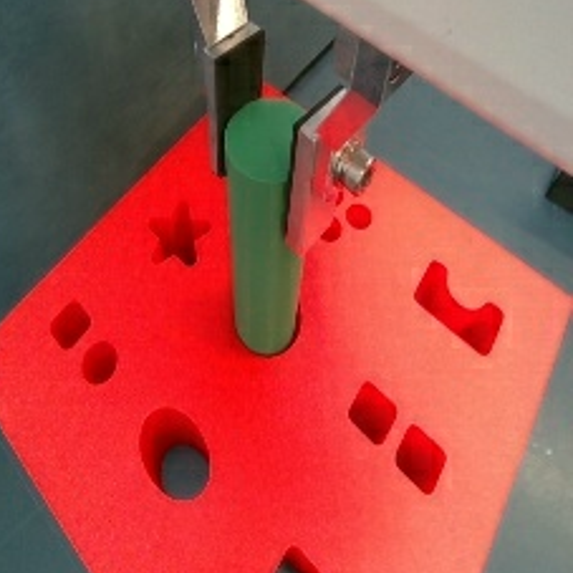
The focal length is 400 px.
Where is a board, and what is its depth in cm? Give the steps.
Pixel: (104, 425)
Opposite edges: (24, 301), (515, 471)
Apparent size = √((515 − 24)² + (471 − 301)²) = 520 px
Physical size ≈ 25.0 cm
Distance from the camera = focal length × physical size ÷ apparent size = 400 × 25.0 ÷ 520 = 19.2 cm
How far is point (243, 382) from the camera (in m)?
0.194
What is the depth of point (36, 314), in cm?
21.2
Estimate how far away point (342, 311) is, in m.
0.208
